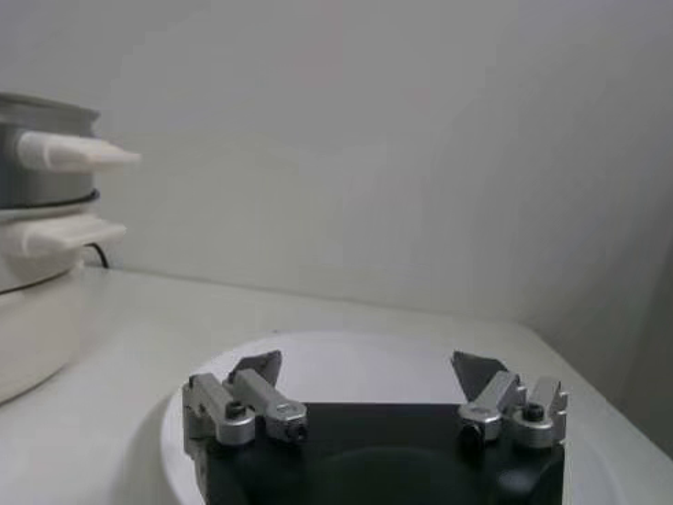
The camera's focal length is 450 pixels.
How far apart, point to point, are pixel x=11, y=288 and pixel x=325, y=438 in centimetres? 28 cm
What's the distance from my viewpoint to pixel x=642, y=100 in centimetres? 62 cm
What's the depth of pixel x=649, y=254 in this frame in centimetres? 67 cm
which is deeper pixel x=11, y=288 or pixel x=113, y=373 Pixel x=113, y=373
Between pixel x=69, y=151 and pixel x=67, y=91, how much farther out is the latter in centimetres? 34 cm
distance from camera to pixel x=325, y=438 in centimetres? 14 cm
